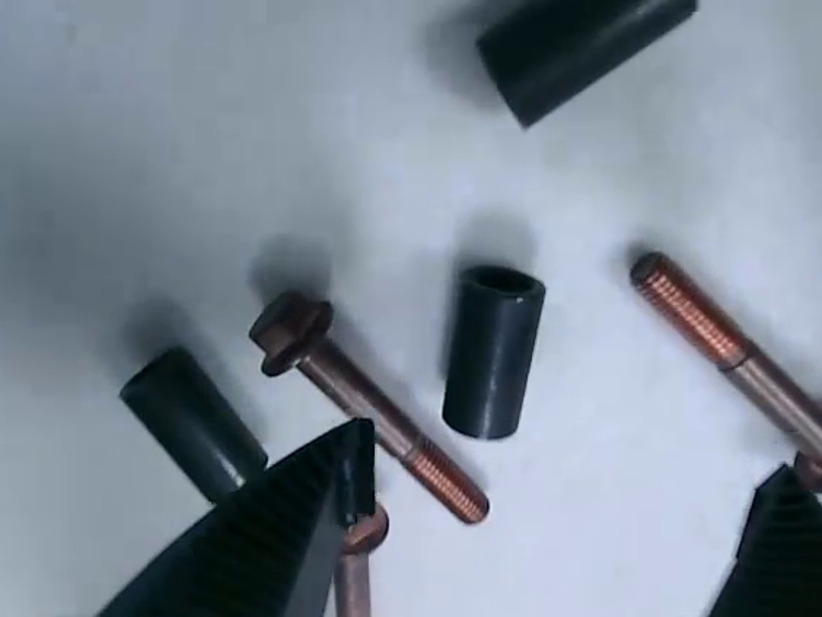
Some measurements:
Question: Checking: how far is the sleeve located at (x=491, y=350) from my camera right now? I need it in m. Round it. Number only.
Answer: 0.13

